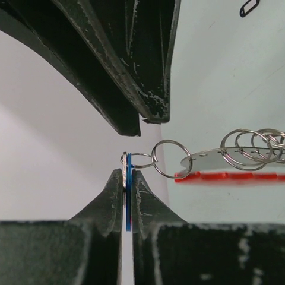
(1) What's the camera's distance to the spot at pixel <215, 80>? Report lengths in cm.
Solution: 56cm, roughly.
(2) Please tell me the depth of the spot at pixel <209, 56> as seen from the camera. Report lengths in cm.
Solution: Looks like 58cm.
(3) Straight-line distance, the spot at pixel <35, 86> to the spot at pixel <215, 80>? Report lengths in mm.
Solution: Looks like 495mm.
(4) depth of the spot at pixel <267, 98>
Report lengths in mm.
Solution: About 437mm.
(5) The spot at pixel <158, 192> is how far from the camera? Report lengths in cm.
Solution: The camera is 77cm from the spot at pixel <158, 192>.
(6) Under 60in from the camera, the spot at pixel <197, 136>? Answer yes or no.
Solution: yes
